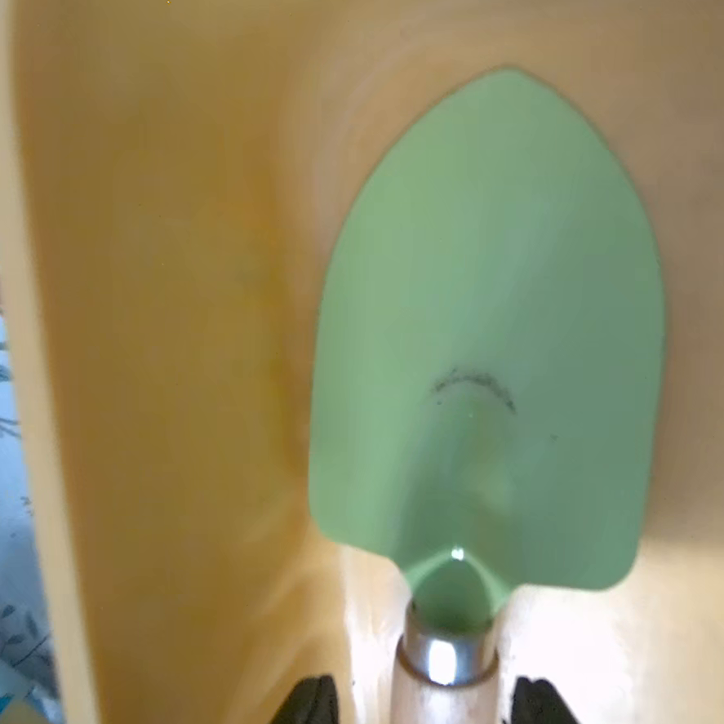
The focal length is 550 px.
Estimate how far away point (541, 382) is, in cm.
10.8
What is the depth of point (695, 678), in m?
0.12
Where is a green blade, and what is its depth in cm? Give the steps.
Pixel: (492, 297)
Endpoints: (317, 332), (661, 366)
Size in the image = sqrt((661 - 317)^2 + (366 - 332)^2) = 346 px
Physical size ≈ 6.9 cm
Distance = focal length * physical size / size in the image = 550 * 6.9 / 346 = 11.0 cm
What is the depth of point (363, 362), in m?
0.11
